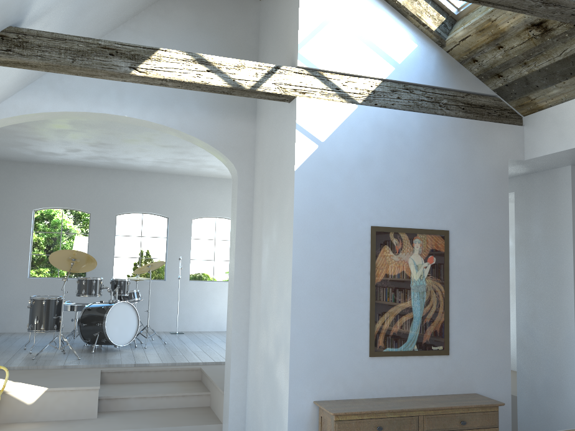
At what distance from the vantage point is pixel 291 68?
443 centimetres

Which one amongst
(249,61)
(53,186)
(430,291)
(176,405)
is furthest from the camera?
(53,186)

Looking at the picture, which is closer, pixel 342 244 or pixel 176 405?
pixel 342 244

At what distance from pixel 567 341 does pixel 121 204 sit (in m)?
7.64

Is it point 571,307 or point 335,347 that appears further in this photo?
point 571,307

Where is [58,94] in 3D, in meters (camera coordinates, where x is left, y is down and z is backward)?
(2.09, -1.11, -5.04)

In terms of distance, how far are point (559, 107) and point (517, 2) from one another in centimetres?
221

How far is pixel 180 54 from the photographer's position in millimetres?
4149

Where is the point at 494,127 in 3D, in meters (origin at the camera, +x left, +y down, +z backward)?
(-1.87, -0.80, -4.98)

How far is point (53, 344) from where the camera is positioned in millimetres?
8112

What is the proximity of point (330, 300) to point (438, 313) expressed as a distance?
99 cm

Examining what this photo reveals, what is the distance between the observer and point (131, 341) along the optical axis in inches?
309

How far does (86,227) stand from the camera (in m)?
9.98

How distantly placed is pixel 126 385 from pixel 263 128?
344cm

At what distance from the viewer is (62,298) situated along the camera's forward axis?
7623mm

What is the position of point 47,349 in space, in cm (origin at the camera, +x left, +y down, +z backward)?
(334, 186, -769)

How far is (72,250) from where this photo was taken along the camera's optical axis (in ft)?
23.8

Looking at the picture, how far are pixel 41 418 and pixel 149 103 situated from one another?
10.7 ft

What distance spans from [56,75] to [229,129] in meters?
1.66

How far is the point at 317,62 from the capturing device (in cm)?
448

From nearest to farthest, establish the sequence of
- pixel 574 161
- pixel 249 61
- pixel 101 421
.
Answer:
pixel 249 61 < pixel 574 161 < pixel 101 421

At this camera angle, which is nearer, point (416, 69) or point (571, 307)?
point (416, 69)

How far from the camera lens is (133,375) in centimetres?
659
